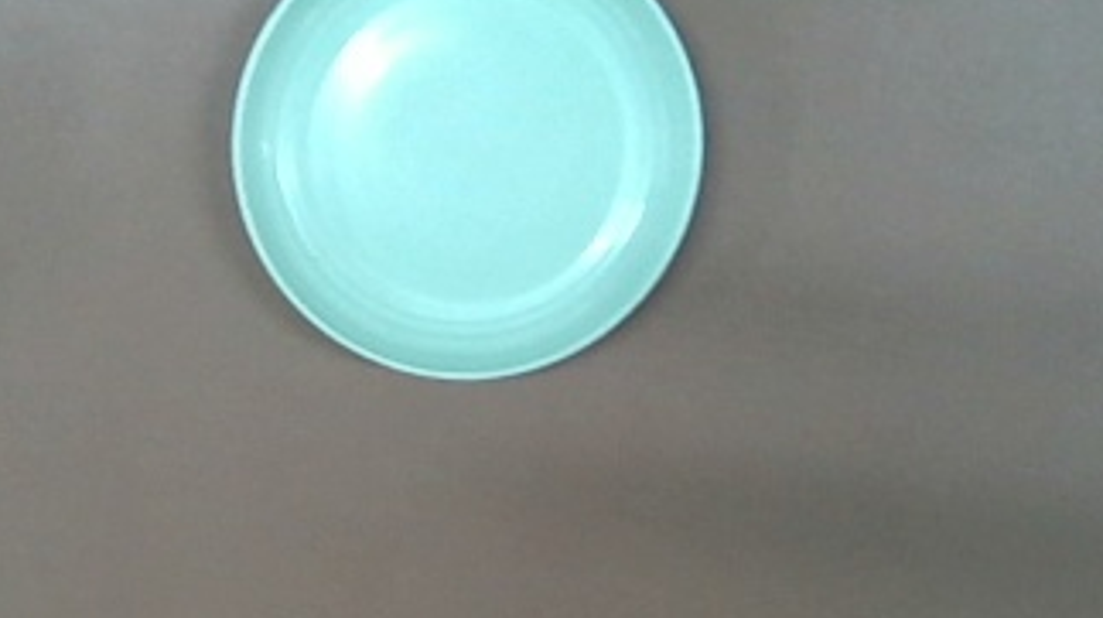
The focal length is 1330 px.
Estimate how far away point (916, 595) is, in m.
0.62
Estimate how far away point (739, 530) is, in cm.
61.7
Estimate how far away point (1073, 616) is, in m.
0.62
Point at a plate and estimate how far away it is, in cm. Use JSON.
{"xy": [466, 117], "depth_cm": 57.9}
